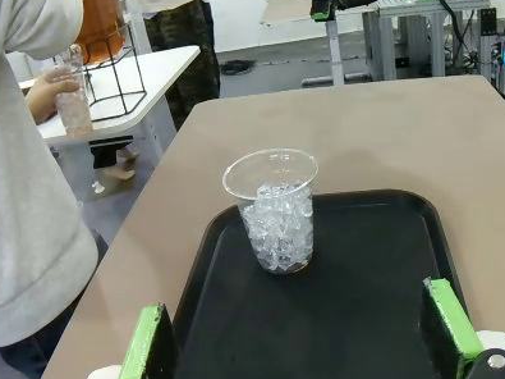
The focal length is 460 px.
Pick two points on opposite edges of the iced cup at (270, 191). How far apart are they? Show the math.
True size: about 12.5 cm
Endpoints: (270, 149), (270, 270)
Size in pixels = 270 - 149 = 121 px
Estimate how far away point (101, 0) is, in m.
0.842
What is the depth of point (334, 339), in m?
0.384
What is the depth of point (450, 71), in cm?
251.5
